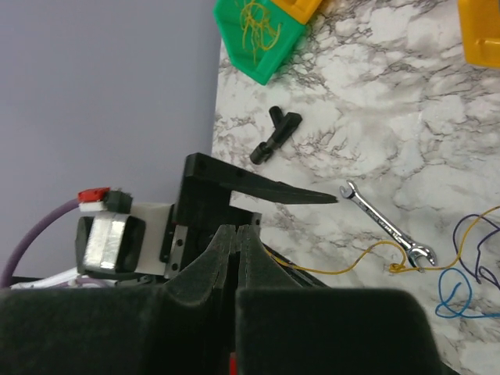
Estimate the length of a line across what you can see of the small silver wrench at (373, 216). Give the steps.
True span ≈ 13.4 cm
Opposite edges: (339, 187), (421, 257)
Span in the image = √((421 - 339)² + (257 - 187)²) = 108 px
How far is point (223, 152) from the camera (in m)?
0.720
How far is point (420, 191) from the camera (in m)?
0.337
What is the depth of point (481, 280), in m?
0.290
